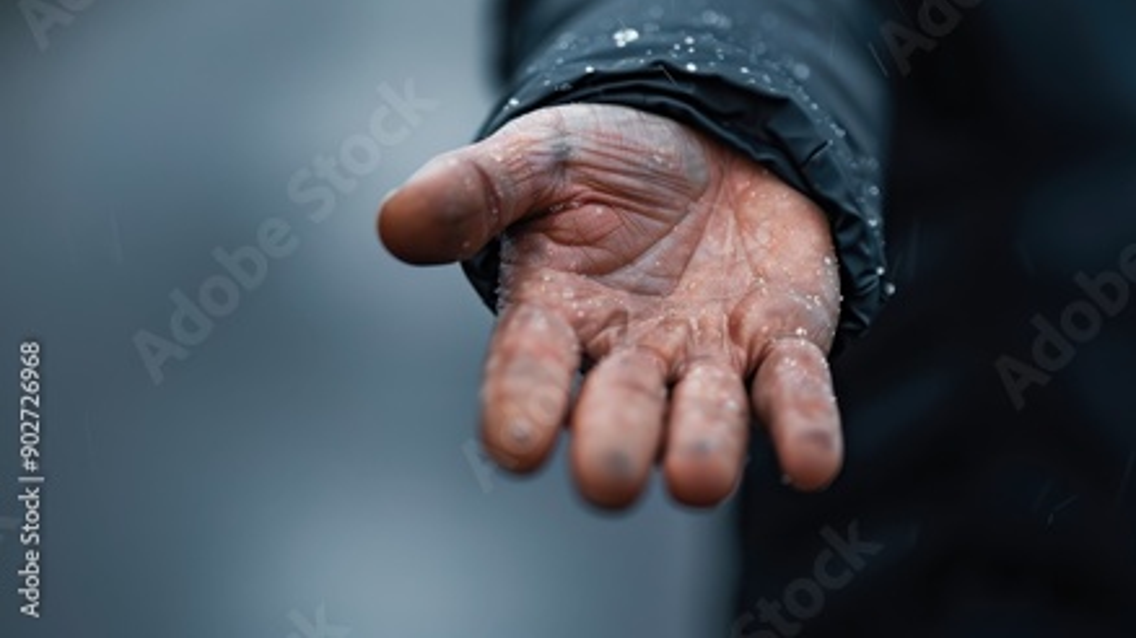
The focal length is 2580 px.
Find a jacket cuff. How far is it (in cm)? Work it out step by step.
Location: (735, 120)
Edge pixels: (543, 53), (880, 208)
Size in the image = √((880 − 543)² + (208 − 53)²) = 371 px
Actual size ≈ 11.5 cm
Depth = focal length × actual size ÷ size in the image = 2580 × 11.5 ÷ 371 = 80.0 cm
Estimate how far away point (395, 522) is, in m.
1.04
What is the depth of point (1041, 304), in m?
0.99
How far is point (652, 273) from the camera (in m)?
0.77
